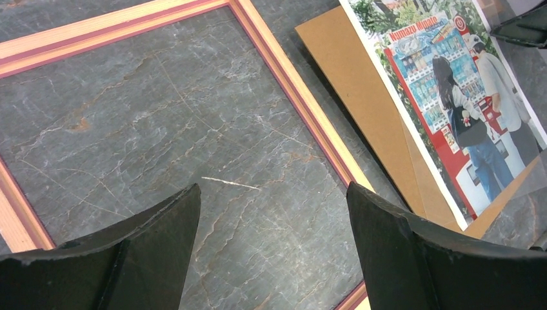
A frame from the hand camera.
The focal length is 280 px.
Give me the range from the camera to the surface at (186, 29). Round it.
35cm
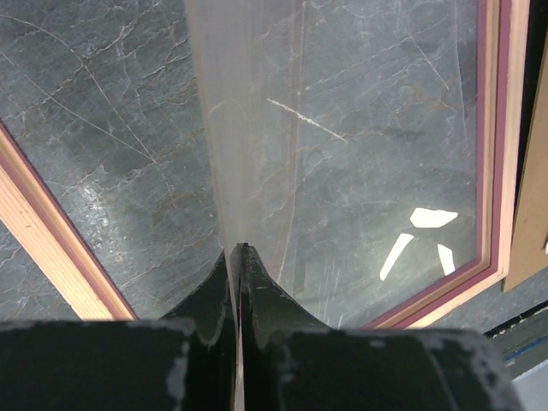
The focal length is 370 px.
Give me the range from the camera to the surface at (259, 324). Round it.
7cm
